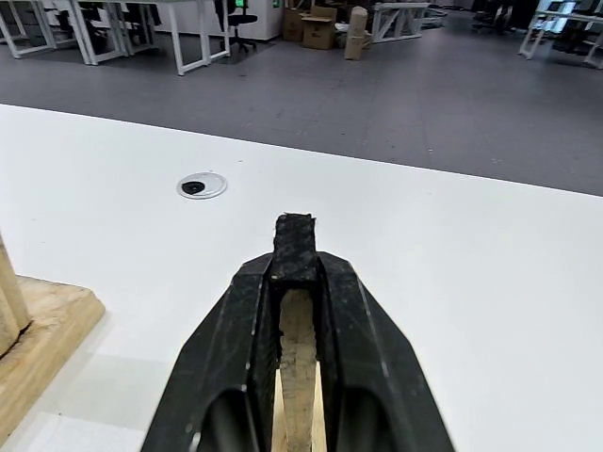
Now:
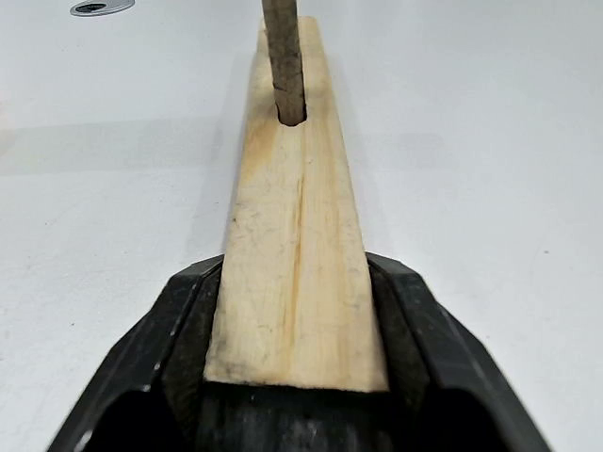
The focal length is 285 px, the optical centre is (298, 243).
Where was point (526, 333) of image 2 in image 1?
out of view
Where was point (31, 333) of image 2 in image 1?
out of view
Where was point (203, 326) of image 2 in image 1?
on the gripper
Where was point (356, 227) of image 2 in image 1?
out of view
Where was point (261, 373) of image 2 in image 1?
out of view
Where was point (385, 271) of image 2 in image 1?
on the gripper
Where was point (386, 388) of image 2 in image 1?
on the gripper
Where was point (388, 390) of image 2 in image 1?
on the gripper
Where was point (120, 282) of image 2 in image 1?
out of view
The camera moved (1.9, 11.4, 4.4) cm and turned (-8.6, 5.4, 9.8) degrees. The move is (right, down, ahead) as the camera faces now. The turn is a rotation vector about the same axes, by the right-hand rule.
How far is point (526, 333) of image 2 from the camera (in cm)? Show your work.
In image 1: out of view, so can't triangulate
Depth by eye ≈ 8.7 cm
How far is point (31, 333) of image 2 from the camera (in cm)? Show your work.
In image 1: out of view, so can't triangulate
Depth by eye ≈ 8.9 cm
